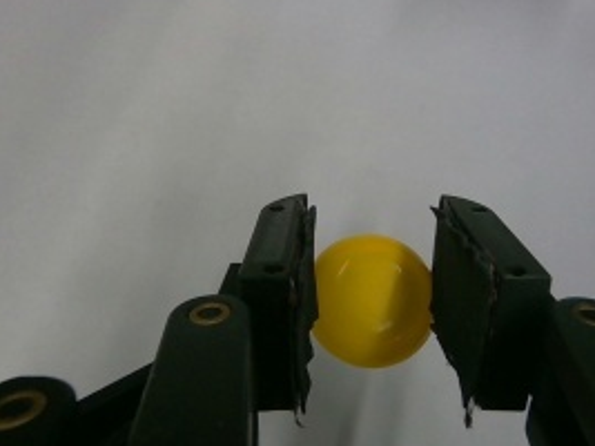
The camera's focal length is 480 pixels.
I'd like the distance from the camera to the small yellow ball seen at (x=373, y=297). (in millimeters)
The small yellow ball seen at (x=373, y=297) sits about 87 mm away.
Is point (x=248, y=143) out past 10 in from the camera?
no
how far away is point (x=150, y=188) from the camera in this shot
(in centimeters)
16.8 cm, roughly.
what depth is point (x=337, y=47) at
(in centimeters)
It's roughly 19.0 cm from the lens.
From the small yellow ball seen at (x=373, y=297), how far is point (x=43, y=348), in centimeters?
About 11.0 cm apart.
